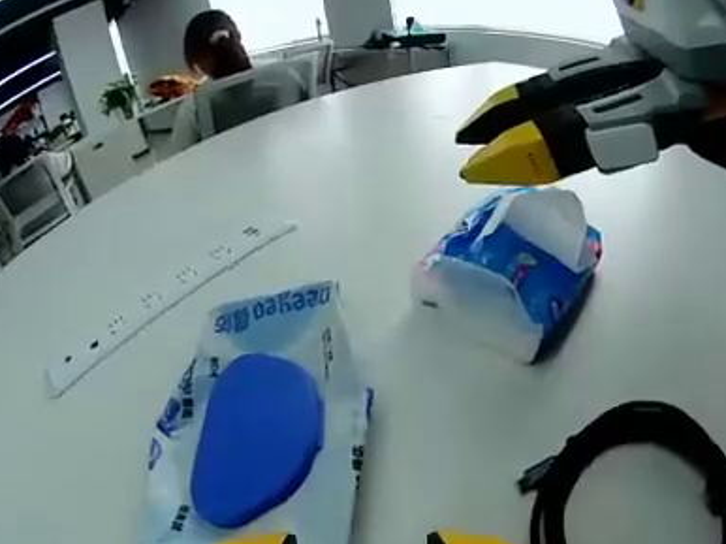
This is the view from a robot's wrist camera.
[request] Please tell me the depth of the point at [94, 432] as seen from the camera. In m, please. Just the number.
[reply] 0.228
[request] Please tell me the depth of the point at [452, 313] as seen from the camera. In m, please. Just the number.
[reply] 0.257
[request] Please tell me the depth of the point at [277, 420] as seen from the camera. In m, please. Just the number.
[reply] 0.200
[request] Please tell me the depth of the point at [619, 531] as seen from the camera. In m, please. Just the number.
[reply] 0.131
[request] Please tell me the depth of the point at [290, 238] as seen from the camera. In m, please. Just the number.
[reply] 0.394
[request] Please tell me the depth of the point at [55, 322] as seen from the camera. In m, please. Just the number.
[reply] 0.362
